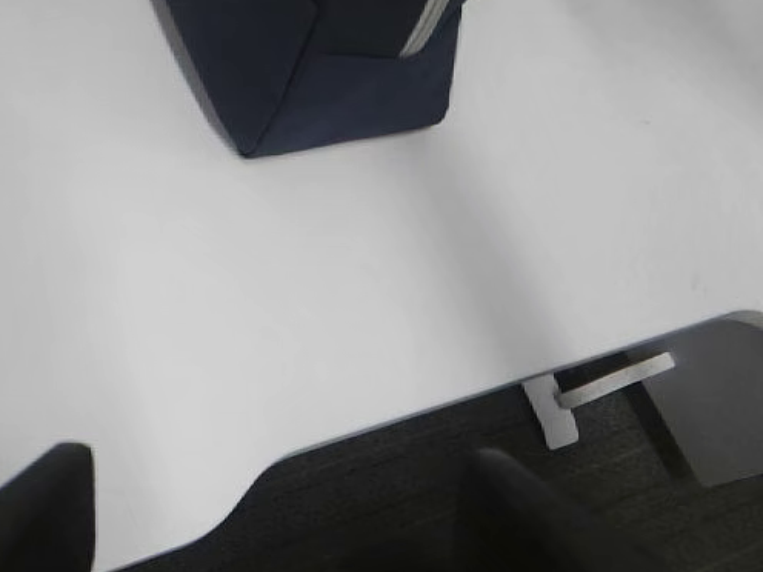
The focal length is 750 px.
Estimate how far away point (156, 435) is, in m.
0.37
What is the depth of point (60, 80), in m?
0.43
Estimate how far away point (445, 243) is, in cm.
44.0
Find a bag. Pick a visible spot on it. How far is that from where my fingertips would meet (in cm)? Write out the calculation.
Where the fingertips would meet: pixel (284, 531), depth ≈ 12.0 cm
Bag: pixel (317, 68), depth ≈ 37.0 cm
Ahead = object depth - fingertip depth = 37.0 - 12.0 = 25.0 cm
Right of the fingertips ≈ 2.1 cm
Down from the fingertips ≈ -16.1 cm
Distance = sqrt(ahead^2 + right^2 + down^2) = sqrt(25.0^2 + 2.1^2 + (-16.1)^2) = 29.8 cm
